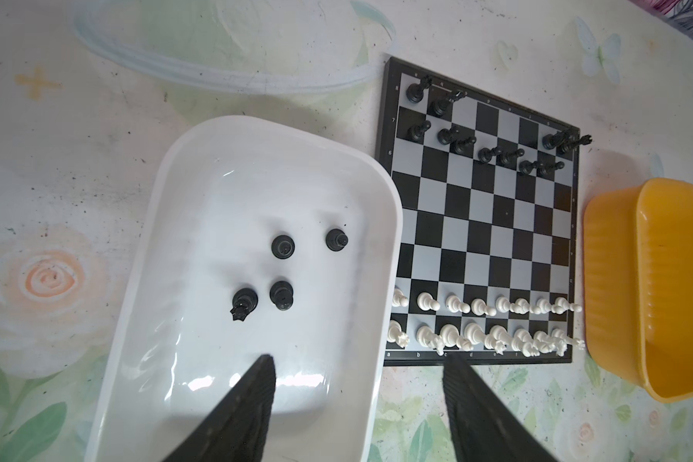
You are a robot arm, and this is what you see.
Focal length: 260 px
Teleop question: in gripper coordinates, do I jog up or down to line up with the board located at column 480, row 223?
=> Down.
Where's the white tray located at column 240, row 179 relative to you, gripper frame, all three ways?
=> 10.1 centimeters left, 1.8 centimeters up and 15.5 centimeters forward.
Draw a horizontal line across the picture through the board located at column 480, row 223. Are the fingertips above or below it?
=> Below.
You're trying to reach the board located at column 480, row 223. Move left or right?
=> Right.
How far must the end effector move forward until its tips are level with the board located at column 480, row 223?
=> About 19.4 centimeters.
